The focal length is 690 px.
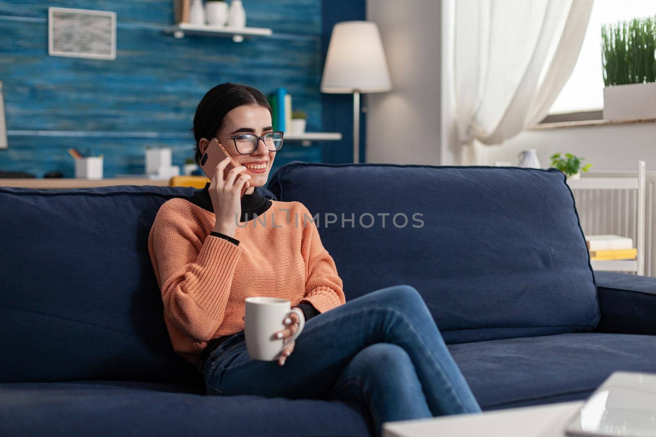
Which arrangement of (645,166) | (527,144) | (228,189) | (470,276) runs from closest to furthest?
(228,189) → (470,276) → (645,166) → (527,144)

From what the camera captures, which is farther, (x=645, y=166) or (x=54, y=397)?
(x=645, y=166)

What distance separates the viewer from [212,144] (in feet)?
5.30

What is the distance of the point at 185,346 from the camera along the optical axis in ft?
4.95

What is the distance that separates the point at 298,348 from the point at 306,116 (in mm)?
3161

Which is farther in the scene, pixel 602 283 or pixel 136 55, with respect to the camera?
pixel 136 55

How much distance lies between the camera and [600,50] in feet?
10.4

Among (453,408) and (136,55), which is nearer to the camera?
(453,408)

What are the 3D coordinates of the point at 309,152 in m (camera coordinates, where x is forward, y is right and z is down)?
(4.38, -0.12, -0.42)

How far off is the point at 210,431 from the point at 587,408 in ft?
1.88

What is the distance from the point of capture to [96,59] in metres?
3.80

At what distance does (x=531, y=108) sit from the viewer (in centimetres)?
329

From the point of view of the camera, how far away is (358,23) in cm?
396

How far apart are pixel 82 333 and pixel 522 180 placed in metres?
1.30

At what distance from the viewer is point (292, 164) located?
1.88 meters

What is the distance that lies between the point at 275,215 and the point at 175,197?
0.26 m

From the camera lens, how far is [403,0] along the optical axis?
13.1 feet

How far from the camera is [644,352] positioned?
63.9 inches

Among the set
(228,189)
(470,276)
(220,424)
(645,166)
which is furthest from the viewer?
(645,166)

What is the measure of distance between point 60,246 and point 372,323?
0.74 m

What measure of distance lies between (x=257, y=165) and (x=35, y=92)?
258cm

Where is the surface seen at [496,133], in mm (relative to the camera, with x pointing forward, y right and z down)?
(3361, 821, -414)

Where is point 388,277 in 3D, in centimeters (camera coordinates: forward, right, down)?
(181, 16, 16)
